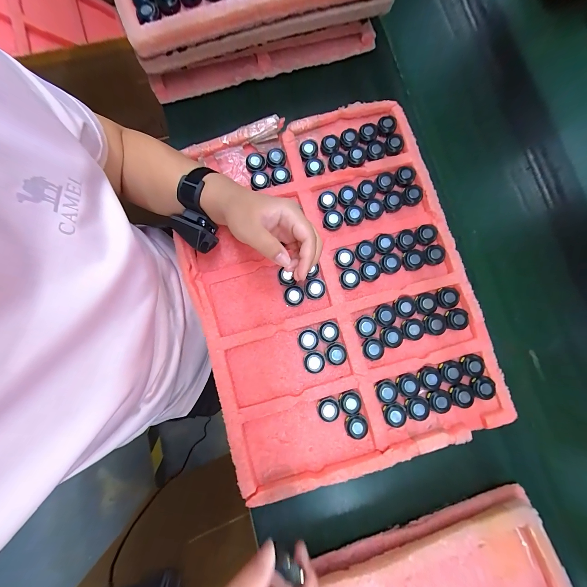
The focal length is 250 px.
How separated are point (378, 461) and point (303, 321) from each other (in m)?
0.202

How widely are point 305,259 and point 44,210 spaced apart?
221 millimetres

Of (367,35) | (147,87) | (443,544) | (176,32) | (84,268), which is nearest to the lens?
(84,268)

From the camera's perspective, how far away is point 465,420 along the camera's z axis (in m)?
0.335

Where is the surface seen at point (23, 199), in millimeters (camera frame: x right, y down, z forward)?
(-202, -71, 187)

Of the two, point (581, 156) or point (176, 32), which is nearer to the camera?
point (176, 32)

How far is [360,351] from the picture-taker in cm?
34.3

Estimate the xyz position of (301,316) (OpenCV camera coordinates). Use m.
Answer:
(0.010, 0.032, 0.347)

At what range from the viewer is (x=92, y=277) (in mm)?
222

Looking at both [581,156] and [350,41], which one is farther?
[581,156]

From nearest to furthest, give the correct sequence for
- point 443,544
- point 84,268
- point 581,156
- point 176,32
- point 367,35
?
point 84,268
point 443,544
point 176,32
point 367,35
point 581,156

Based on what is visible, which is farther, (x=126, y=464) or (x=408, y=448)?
(x=126, y=464)

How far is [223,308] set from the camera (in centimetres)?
35.7

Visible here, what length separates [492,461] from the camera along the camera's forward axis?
34.5 cm

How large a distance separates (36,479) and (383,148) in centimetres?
52.3

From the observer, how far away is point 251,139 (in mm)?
383

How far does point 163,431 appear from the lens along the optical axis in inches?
40.68

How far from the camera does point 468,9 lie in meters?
0.528

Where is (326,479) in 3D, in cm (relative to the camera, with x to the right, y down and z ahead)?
(4.2, 23.4, 31.4)

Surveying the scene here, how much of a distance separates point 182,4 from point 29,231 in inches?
14.97

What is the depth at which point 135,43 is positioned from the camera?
32.6cm

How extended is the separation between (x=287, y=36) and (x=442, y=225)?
37.4 cm
